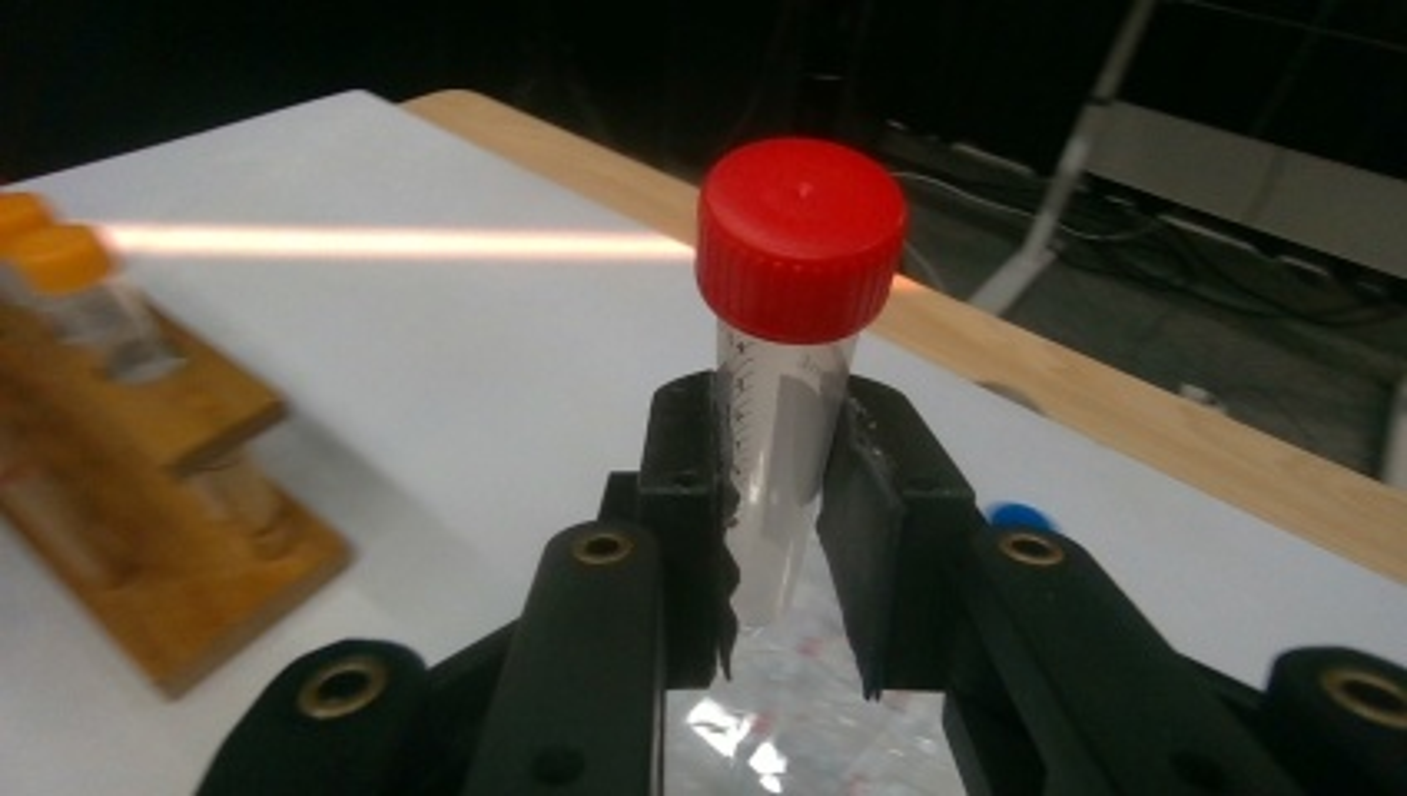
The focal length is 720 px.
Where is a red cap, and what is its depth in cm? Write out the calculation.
Pixel: (804, 213)
Edges: (801, 140), (801, 343)
Size in the image = 343 - 140 = 203 px
Actual size ≈ 1.8 cm
Distance from the camera = focal length × actual size / size in the image = 720 × 1.8 / 203 = 6.4 cm
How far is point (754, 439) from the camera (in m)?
0.081
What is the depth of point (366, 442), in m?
0.313
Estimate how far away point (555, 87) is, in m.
1.544
